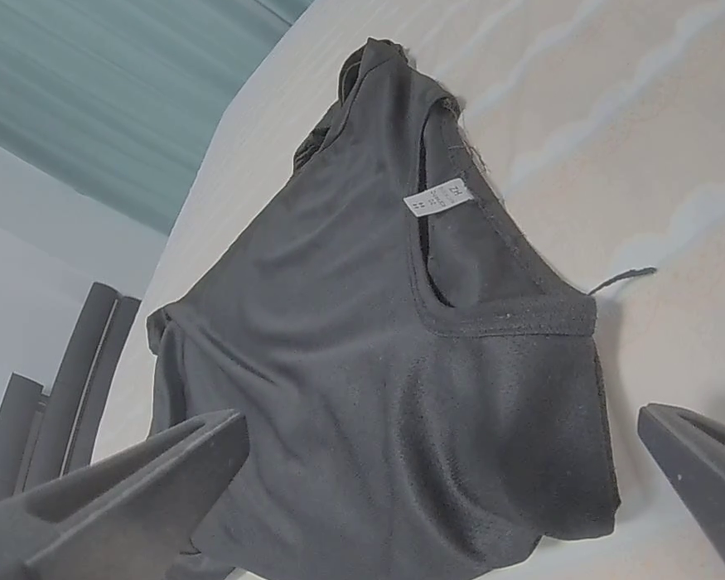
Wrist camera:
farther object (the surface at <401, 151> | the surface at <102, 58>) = surface at <102, 58>
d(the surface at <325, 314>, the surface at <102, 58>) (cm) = 211.0
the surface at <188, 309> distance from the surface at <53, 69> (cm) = 201.2
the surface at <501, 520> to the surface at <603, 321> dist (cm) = 7.7
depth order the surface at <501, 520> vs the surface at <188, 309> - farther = surface at <188, 309>
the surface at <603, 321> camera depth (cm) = 13.8
